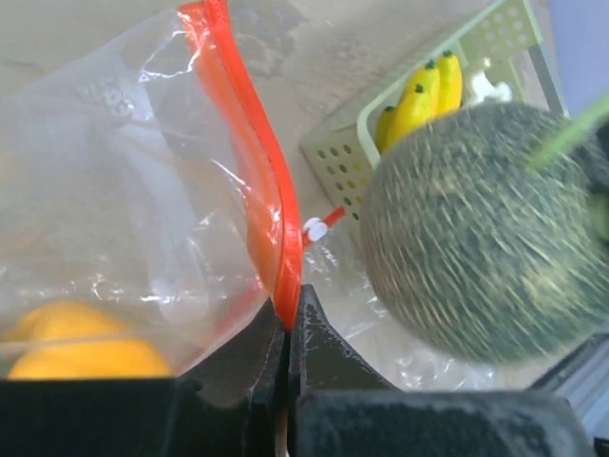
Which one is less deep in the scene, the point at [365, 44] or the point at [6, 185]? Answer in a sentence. It's the point at [6, 185].
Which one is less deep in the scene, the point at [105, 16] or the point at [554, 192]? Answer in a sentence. It's the point at [554, 192].
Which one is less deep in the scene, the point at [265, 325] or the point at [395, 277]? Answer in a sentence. It's the point at [265, 325].
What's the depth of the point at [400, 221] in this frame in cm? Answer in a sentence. The depth is 18.5 centimetres.
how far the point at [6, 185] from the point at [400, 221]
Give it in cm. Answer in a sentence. My estimate is 21.9 centimetres.
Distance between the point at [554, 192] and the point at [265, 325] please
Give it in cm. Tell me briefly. ~11.9 centimetres
